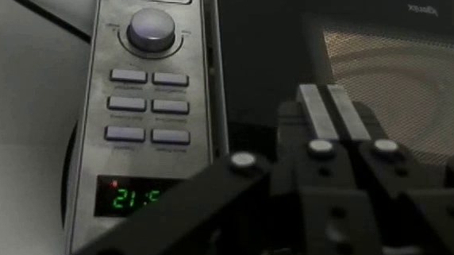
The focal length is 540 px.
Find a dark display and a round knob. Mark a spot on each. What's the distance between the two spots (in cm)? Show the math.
Dark display: at (125, 193), depth ≈ 29.9 cm
Round knob: at (150, 28), depth ≈ 36.5 cm
Difference across the image ≈ 9.4 cm
Depth difference = 36.5 − 29.9 = 6.6 cm
Total distance = √(difference across the image² + depth difference²) = √(9.4² + 6.6²) = 11.5 cm
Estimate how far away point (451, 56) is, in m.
0.415
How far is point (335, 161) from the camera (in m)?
0.120
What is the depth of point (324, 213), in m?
0.096
